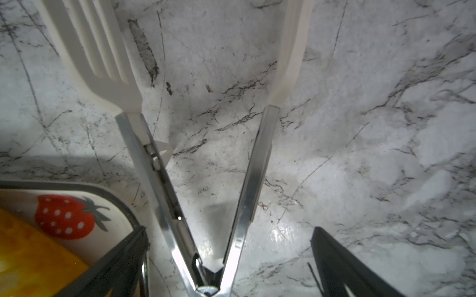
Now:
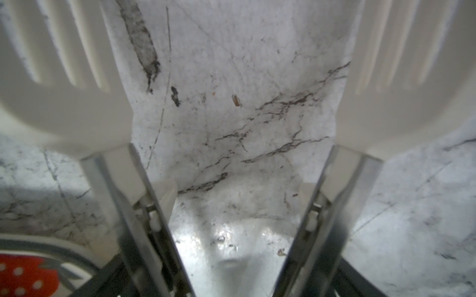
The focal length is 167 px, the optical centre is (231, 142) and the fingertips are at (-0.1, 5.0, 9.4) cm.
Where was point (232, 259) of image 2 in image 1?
[214, 205]
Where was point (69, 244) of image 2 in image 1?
[104, 187]
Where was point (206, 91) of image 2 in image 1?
[188, 83]
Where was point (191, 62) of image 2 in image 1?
[178, 66]
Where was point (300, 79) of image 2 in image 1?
[250, 71]
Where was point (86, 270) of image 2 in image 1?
[114, 203]
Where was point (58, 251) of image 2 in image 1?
[97, 190]
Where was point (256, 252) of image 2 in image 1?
[231, 198]
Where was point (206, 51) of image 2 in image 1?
[187, 57]
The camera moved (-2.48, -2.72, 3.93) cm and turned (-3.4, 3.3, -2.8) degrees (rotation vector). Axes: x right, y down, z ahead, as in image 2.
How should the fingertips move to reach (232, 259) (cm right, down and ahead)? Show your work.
Match in image 1: (214, 205)
Lens distortion: small
With the camera's turn undone = (214, 205) rotated by (3.4, -3.3, 2.8) degrees = (202, 193)
Disparity in y = 193 - 259 = -66 px
Pixels from centre = 193 - 142 = 51 px
Depth = (focal length × move down - pixels from centre × move ahead) / disparity = (167 × (-2.72) - 51 × 3.93) / (-66) = (-454.24 - 200.43) / (-66) = -654.67 / (-66) = 9.9 cm
Right of the camera ≈ 0.1 cm
Down from the camera ≈ 6.5 cm
From the fingertips = (right, down, depth) - fingertips = (0.1, 6.5, 9.9) - (-0.1, 5.0, 9.4) = (0.2, 1.5, 0.5) cm
Between the fingers? maybe
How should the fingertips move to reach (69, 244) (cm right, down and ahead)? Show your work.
Match in image 1: (104, 187)
Lens distortion: small
With the camera's turn undone = (104, 187) rotated by (3.4, -3.3, 2.8) degrees = (88, 172)
Disparity in y = 172 - 244 = -72 px
Pixels from centre = 172 - 142 = 30 px
Depth = (focal length × move down - pixels from centre × move ahead) / disparity = (167 × (-2.72) - 30 × 3.93) / (-72) = (-454.24 - 117.9) / (-72) = -572.14 / (-72) = 7.9 cm
Right of the camera ≈ -7.7 cm
Down from the camera ≈ 4.6 cm
From the fingertips = (right, down, depth) - fingertips = (-7.7, 4.6, 7.9) - (-0.1, 5.0, 9.4) = (-7.6, -0.4, -1.5) cm
Between the fingers? no
